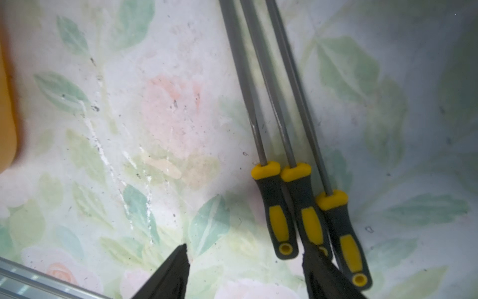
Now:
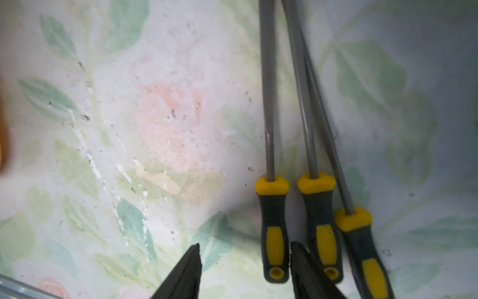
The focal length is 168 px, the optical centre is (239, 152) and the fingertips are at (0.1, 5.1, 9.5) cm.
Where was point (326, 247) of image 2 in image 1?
[312, 228]
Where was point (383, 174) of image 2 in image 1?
[363, 156]
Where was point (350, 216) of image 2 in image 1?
[329, 197]
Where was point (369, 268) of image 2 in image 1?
[346, 243]
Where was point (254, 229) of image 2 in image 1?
[249, 210]
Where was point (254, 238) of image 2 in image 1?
[249, 218]
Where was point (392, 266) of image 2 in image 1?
[374, 243]
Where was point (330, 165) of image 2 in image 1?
[312, 151]
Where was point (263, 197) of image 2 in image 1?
[259, 180]
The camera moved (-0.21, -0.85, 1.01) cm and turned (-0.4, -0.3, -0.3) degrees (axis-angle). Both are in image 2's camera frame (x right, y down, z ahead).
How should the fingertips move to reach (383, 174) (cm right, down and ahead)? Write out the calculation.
Same point in image 1: (363, 156)
Lens distortion: small
Corrected for the turn = (363, 156) rotated by (0.4, 0.3, 0.3) degrees = (364, 155)
Disparity in x = 364 − 383 = -19 px
Pixels from centre = 364 − 239 = 125 px
Depth = (focal length × move right − pixels from centre × move ahead) / disparity = (168 × (-0.21) − 125 × 1.01) / (-19) = (-35.28 − 126.25) / (-19) = -161.53 / (-19) = 8.5 cm
Right of the camera = (x − centre x) × depth / focal length = (383 − 239) × 8.5 / 168 = 7.3 cm
Down from the camera = (y − centre y) × depth / focal length = (174 − 152) × 8.5 / 168 = 1.1 cm
Offset = (right, down, depth) − fingertips = (7.3, 1.1, 8.5) − (0.1, 5.1, 9.5) = (7.2, -4.0, -1.0) cm
Between the fingers? no
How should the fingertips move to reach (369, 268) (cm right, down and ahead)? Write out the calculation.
Same point in image 1: (346, 243)
Lens distortion: small
Corrected for the turn = (346, 243) rotated by (0.4, 0.3, 0.3) degrees = (346, 242)
Disparity in y = 242 − 268 = -26 px
Pixels from centre = 242 − 152 = 90 px
Depth = (focal length × move down − pixels from centre × move ahead) / disparity = (168 × (-0.85) − 90 × 1.01) / (-26) = (-142.8 − 90.9) / (-26) = -233.7 / (-26) = 9.0 cm
Right of the camera ≈ 7.0 cm
Down from the camera ≈ 5.8 cm
Offset = (right, down, depth) − fingertips = (7.0, 5.8, 9.0) − (0.1, 5.1, 9.5) = (6.9, 0.7, -0.5) cm
Between the fingers? no
